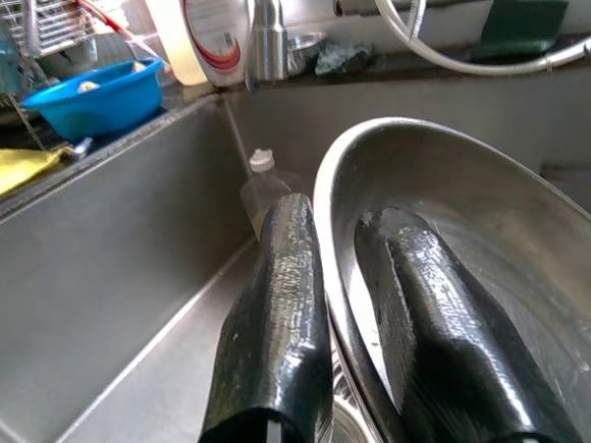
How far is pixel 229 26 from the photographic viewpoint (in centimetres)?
50.1

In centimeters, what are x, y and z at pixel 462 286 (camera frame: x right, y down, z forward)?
(2.7, 1.0, 6.5)

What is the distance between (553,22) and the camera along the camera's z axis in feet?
1.146

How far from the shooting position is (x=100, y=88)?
17.57 inches

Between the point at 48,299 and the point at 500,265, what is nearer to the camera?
the point at 500,265

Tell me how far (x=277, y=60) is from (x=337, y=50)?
0.676 ft

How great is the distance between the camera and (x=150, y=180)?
48.5 centimetres

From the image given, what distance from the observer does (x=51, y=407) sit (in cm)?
42.1

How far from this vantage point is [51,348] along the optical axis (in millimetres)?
414

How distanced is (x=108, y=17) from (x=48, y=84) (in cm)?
13.6

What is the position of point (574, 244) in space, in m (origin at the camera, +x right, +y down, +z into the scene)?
(0.137, 0.011, 0.196)

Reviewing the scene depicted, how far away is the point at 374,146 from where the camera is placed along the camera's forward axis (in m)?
0.149

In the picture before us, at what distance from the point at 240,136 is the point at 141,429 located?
385 mm

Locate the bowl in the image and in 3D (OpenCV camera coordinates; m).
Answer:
(484, 250), at (0.094, 0.014, 0.200)

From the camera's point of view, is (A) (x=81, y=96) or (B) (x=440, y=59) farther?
(A) (x=81, y=96)

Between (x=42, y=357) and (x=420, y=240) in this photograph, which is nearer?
(x=420, y=240)

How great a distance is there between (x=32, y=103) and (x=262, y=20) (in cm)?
34.6

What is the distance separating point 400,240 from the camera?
0.248 ft
